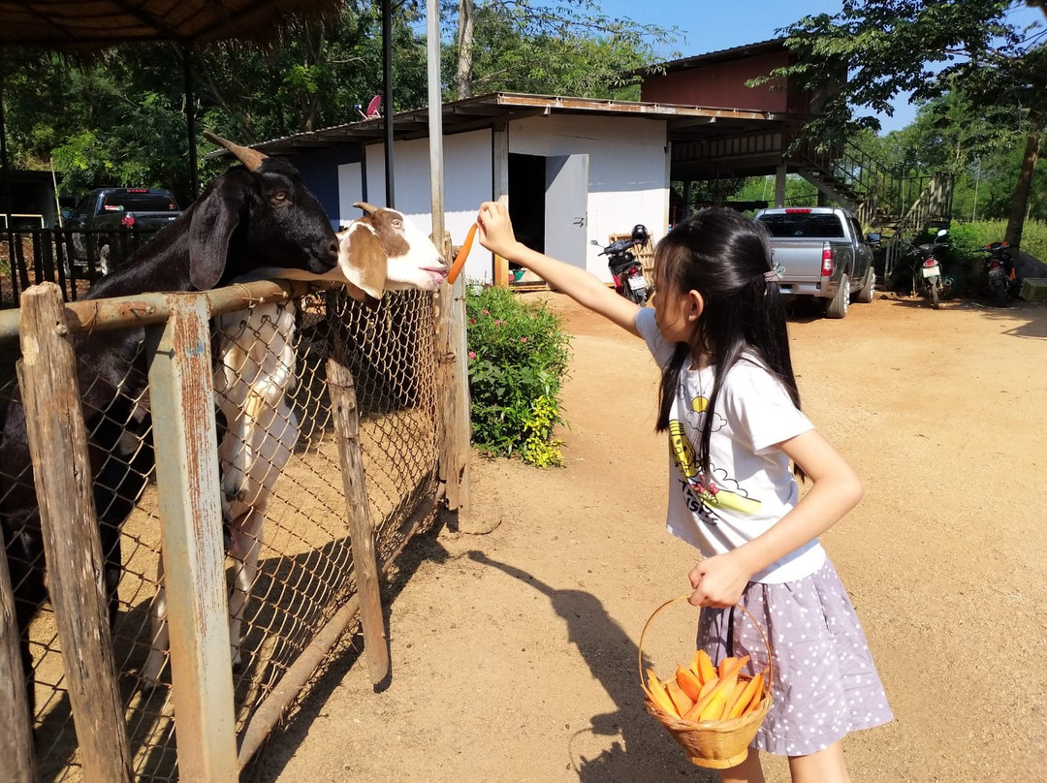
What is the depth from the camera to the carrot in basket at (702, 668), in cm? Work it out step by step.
Edge pixels: (696, 650), (712, 679)
Real size across the view: about 8.5 cm
Size in pixels = sqrt((712 - 696)^2 + (679 - 650)^2) = 33 px
Focal length: about 780 px
Distance = focal length * real size / size in pixels = 780 * 8.5 / 33 = 200.9 cm
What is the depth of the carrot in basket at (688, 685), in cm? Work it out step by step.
Edge pixels: (676, 668), (698, 697)
Real size across the view: about 9.1 cm
Size in pixels = sqrt((698 - 676)^2 + (697 - 668)^2) = 36 px
Distance = focal length * real size / size in pixels = 780 * 9.1 / 36 = 197.2 cm
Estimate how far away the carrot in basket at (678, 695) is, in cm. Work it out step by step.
Edge pixels: (667, 679), (686, 717)
Real size across the view: about 10.6 cm
Size in pixels = sqrt((686 - 667)^2 + (717 - 679)^2) = 42 px
Distance = focal length * real size / size in pixels = 780 * 10.6 / 42 = 196.9 cm
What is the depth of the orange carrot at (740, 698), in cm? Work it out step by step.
Edge pixels: (721, 719), (762, 681)
Real size across the view: about 13.2 cm
Size in pixels = sqrt((762 - 721)^2 + (719 - 681)^2) = 56 px
Distance = focal length * real size / size in pixels = 780 * 13.2 / 56 = 183.9 cm
